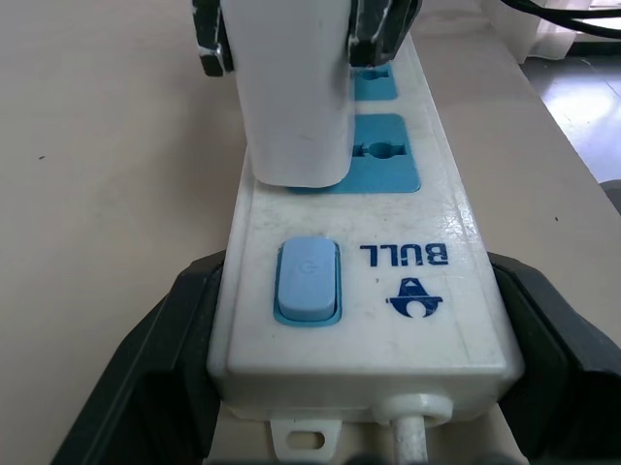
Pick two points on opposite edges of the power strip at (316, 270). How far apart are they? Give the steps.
Physical size ≈ 6.0 cm
Endpoints: (218, 304), (471, 217)
Apparent size = √((471 − 218)² + (304 − 217)²) = 268 px
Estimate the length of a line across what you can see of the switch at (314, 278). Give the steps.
Physical size ≈ 1.2 cm
Endpoints: (277, 278), (336, 279)
Apparent size = √((336 − 277)² + (279 − 278)²) = 59 px
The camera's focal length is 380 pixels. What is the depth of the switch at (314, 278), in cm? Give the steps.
Distance from the camera = focal length × physical size ÷ apparent size = 380 × 1.2 ÷ 59 = 7.7 cm
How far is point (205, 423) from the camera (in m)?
0.069
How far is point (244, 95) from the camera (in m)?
0.075
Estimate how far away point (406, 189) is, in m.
0.095
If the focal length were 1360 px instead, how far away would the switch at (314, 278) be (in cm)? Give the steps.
Distance from the camera = focal length × physical size ÷ apparent size = 1360 × 1.2 ÷ 59 = 27.7 cm
